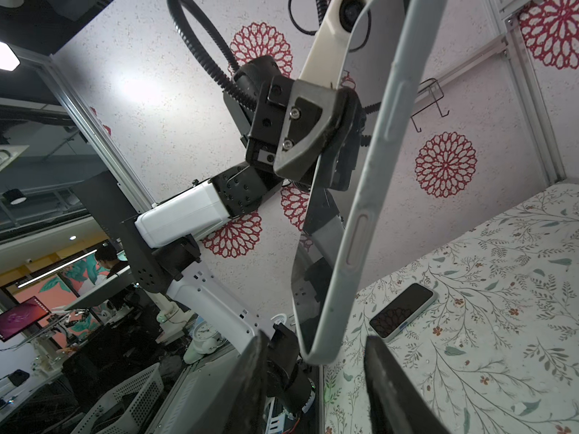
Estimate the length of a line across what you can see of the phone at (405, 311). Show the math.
Real span ≈ 6.4 cm
Edge pixels: (394, 299), (413, 320)
Span in pixels = √((413 − 394)² + (320 − 299)²) = 28 px
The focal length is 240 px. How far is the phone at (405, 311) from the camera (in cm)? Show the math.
Distance = focal length × real span ÷ span in pixels = 240 × 6.4 ÷ 28 = 54.9 cm
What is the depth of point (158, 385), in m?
1.094
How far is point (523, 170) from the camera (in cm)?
68.7
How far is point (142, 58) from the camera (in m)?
0.631
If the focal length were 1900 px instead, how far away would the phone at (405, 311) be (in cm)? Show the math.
Distance = focal length × real span ÷ span in pixels = 1900 × 6.4 ÷ 28 = 434.3 cm
